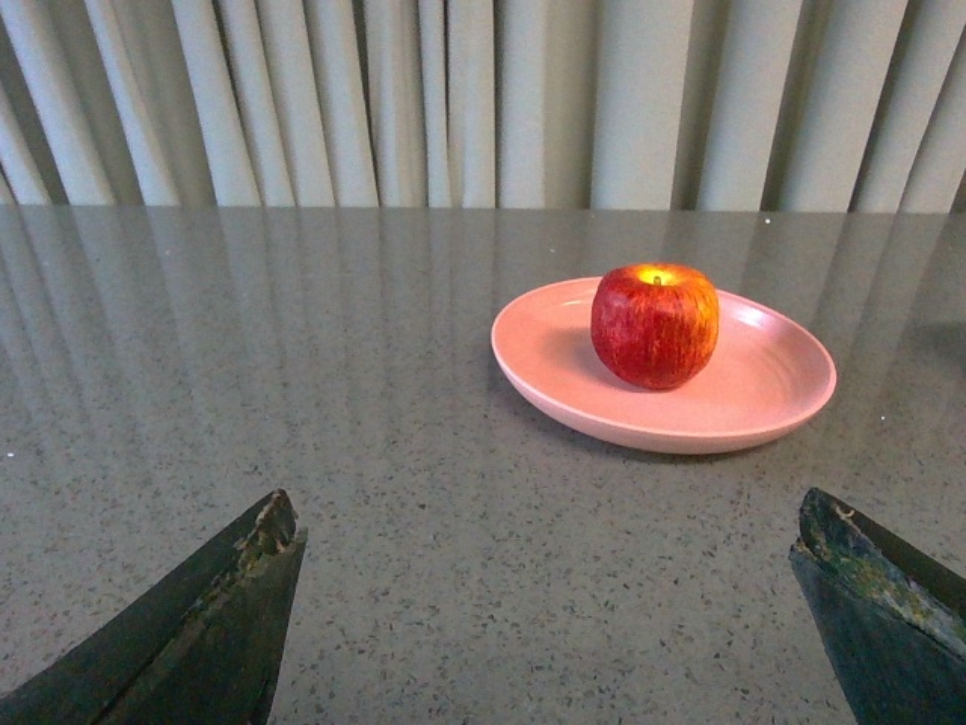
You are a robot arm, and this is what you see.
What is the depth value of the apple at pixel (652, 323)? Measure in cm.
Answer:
31.3 centimeters
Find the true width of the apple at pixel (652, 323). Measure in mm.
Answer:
69 millimeters
